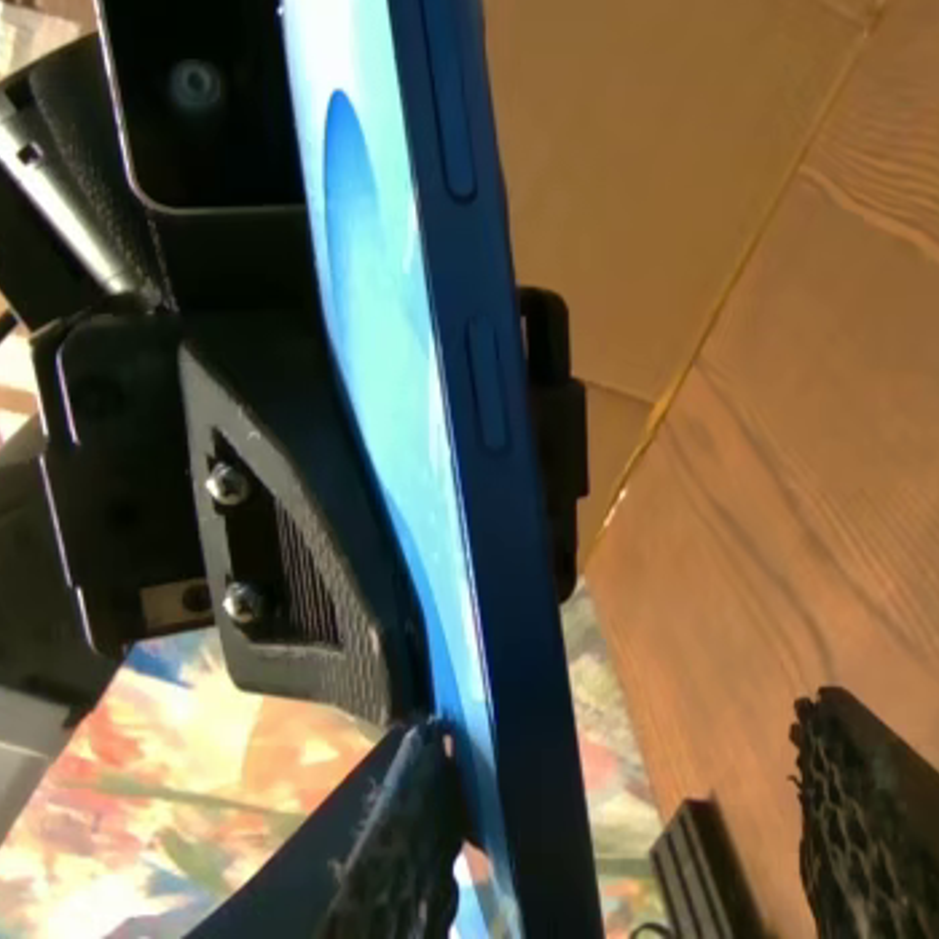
To center the phone at (382, 28) on the tool axis, the gripper moves 1.6 cm to the left and 7.3 cm up.
